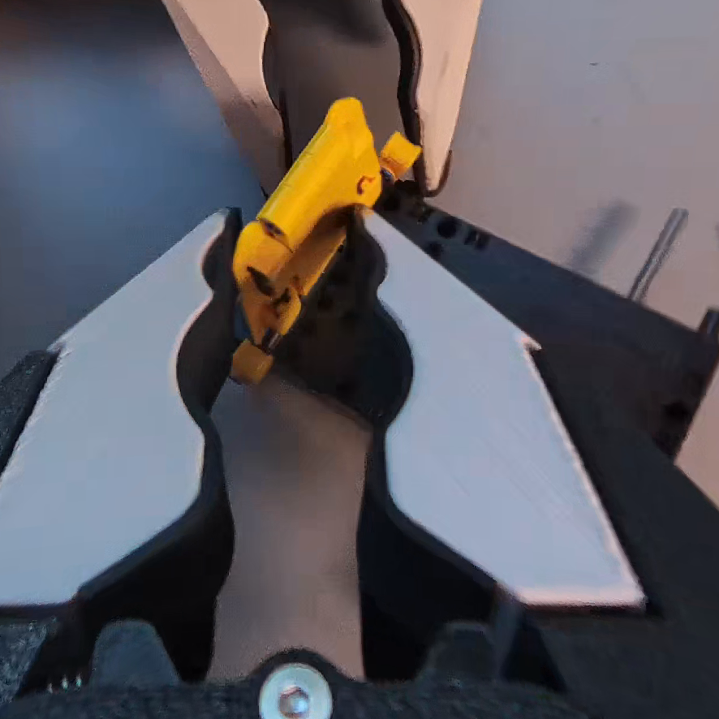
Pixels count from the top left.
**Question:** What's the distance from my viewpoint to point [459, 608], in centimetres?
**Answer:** Somewhere near 7.3 cm.

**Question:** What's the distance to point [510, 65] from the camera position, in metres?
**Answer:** That's 0.202 m.

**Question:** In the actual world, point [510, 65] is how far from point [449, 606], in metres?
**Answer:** Straight line: 0.180 m.

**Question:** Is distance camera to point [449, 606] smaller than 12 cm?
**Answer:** Yes.

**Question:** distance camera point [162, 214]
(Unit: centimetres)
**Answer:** Somewhere near 20.3 cm.

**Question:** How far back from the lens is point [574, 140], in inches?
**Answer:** The camera is 7.7 in from point [574, 140].

